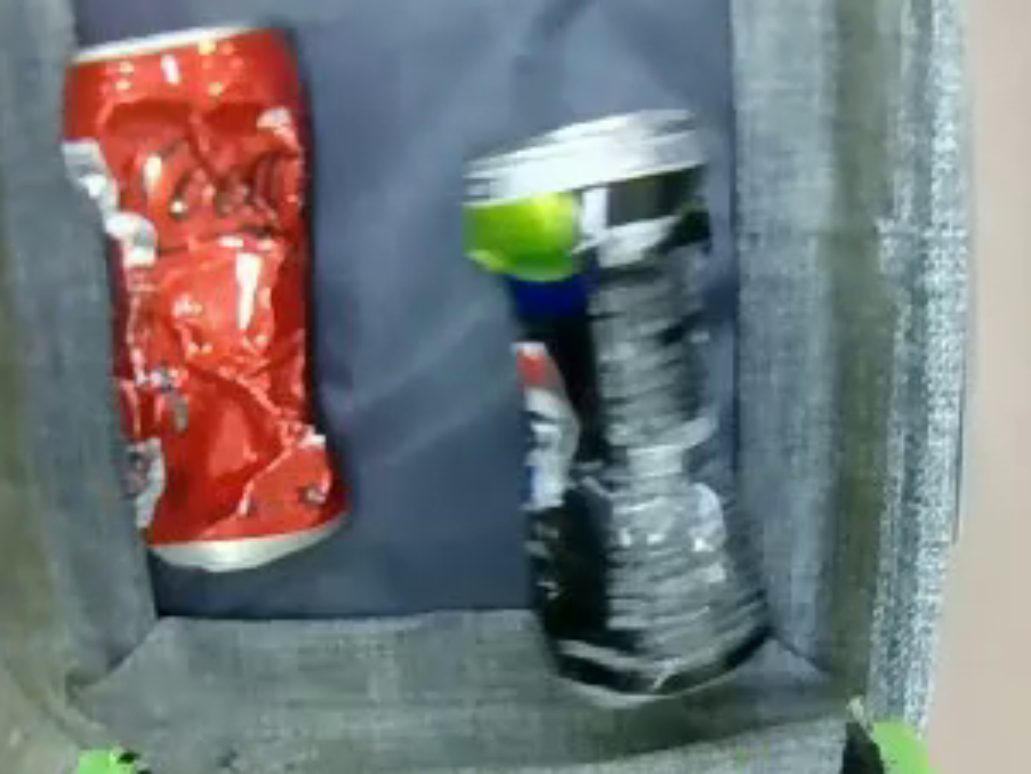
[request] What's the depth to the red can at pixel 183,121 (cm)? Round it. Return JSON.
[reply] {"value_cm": 27}
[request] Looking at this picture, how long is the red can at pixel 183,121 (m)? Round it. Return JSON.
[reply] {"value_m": 0.12}
